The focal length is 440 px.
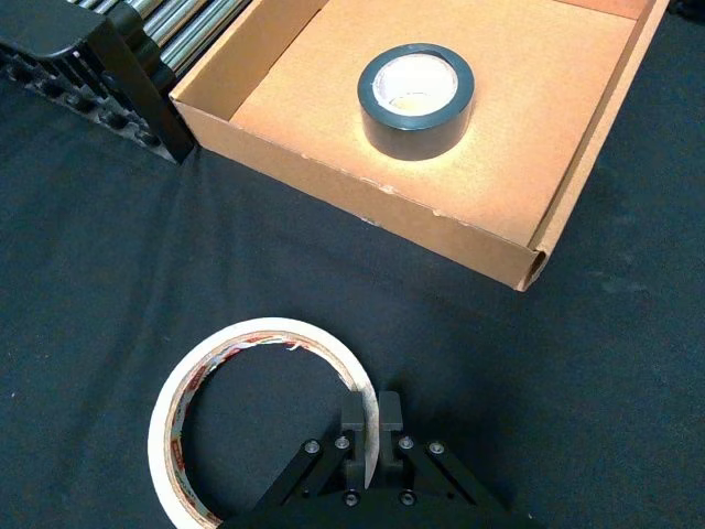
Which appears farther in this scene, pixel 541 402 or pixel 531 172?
pixel 531 172

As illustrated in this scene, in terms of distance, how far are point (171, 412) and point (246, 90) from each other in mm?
189

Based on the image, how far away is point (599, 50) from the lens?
25.0 centimetres

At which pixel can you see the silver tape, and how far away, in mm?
[414,99], 248 mm

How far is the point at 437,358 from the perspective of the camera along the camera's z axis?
0.191 m

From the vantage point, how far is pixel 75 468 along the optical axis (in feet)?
0.625

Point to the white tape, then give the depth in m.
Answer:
(263, 330), 0.195 m

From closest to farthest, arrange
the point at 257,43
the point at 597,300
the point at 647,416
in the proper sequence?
1. the point at 647,416
2. the point at 597,300
3. the point at 257,43

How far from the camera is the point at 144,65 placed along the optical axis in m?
0.207

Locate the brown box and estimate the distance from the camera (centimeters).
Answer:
[362,192], 20.0 centimeters

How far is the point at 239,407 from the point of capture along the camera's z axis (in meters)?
0.193

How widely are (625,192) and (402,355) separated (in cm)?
13.7

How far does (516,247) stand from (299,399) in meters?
0.112

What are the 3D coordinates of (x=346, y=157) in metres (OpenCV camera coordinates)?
(-0.005, -0.063, 0.241)

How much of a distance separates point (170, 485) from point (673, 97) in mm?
310

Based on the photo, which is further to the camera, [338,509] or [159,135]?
[159,135]

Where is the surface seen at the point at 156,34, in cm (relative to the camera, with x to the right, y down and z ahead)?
(-9.6, -11.4, 20.7)

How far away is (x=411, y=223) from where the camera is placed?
200mm

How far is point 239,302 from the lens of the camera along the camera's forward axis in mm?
214

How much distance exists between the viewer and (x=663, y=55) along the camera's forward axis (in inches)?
9.61
